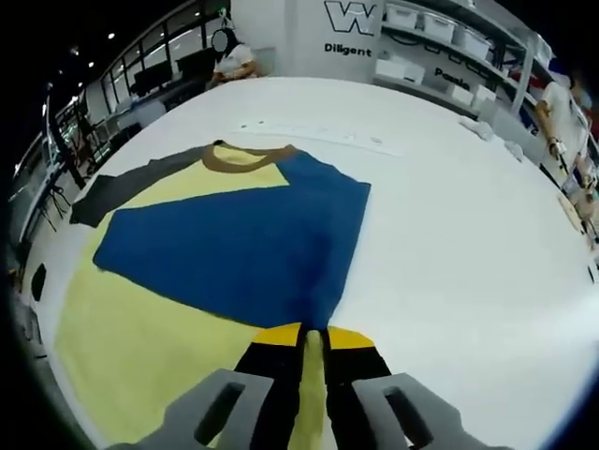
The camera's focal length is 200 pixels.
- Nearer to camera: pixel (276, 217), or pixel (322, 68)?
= pixel (276, 217)
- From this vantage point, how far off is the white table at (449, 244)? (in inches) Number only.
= 6.3
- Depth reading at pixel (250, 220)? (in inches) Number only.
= 6.1
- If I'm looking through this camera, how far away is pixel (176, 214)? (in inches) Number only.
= 6.4
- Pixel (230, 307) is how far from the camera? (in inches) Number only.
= 4.7
